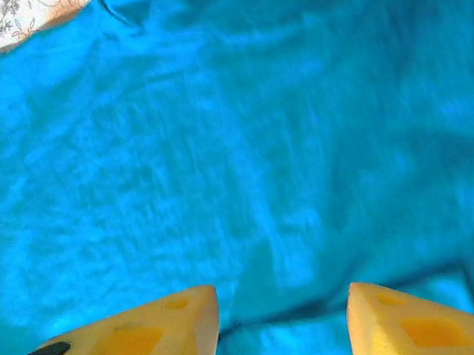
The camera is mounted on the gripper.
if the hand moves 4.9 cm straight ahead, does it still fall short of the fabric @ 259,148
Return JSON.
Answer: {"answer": true}
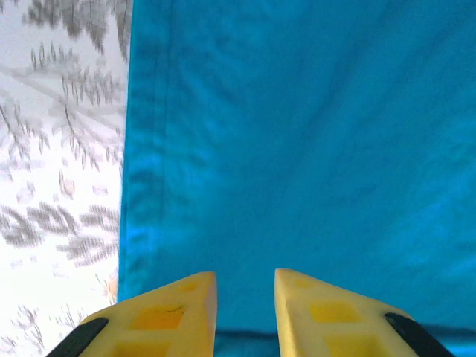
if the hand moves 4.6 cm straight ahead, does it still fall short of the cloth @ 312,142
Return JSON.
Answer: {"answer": true}
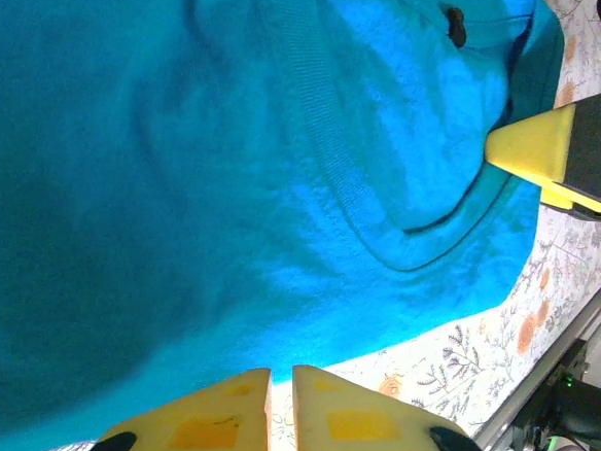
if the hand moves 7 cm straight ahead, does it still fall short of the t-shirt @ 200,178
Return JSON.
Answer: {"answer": false}
